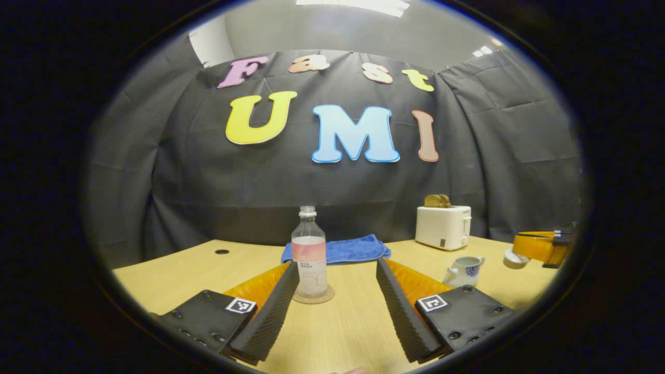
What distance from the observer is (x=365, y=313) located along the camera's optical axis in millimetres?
214

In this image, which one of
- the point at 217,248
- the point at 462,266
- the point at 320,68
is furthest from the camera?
the point at 320,68

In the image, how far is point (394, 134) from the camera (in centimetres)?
70.2

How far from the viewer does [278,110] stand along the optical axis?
653 mm

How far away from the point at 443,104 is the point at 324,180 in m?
0.94

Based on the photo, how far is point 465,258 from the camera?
0.845ft

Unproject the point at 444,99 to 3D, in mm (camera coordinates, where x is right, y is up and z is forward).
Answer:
(734, 685, 752)

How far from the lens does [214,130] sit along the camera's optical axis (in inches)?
24.36

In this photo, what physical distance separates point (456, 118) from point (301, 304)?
4.176 feet

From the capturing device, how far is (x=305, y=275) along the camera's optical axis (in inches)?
10.69

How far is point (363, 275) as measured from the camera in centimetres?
38.5

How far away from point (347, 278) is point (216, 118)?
96.7 centimetres

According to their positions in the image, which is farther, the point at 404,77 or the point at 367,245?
the point at 404,77

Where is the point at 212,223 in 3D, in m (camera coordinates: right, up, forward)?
(-0.573, -0.174, 0.618)

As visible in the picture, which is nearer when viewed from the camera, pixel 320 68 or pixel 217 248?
pixel 217 248

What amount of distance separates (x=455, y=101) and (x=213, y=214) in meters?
1.65

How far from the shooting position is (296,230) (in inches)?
11.60

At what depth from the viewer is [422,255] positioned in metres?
0.47

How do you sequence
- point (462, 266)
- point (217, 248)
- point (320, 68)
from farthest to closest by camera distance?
1. point (320, 68)
2. point (217, 248)
3. point (462, 266)

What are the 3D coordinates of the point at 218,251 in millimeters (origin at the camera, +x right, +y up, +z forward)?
(-454, -273, 498)

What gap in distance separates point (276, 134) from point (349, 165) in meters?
0.35

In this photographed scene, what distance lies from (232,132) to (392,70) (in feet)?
3.30

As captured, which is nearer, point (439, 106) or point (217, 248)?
point (217, 248)
